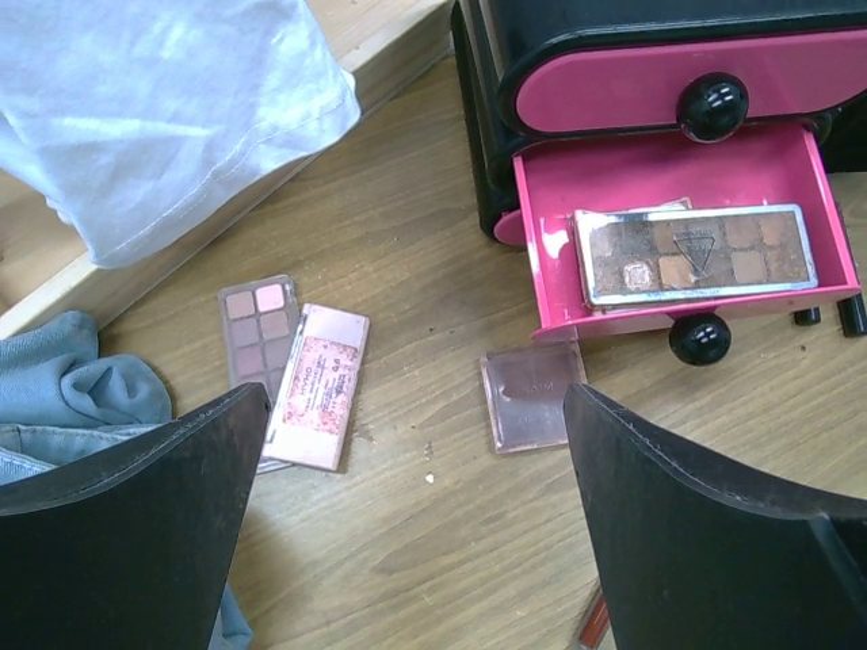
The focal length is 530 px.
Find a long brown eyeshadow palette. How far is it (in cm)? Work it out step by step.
Pixel: (654, 256)
Opposite edges: (580, 259), (809, 251)
Apparent size = sqrt((809 - 580)**2 + (259 - 251)**2) = 229 px
True size ~ 12.8 cm
Depth = focal length * true size / apparent size = 530 * 12.8 / 229 = 29.6 cm
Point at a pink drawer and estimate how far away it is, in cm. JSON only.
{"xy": [768, 163], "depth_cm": 32.1}
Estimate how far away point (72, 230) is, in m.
0.394
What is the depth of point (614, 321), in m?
0.283
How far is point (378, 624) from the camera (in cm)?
31.3
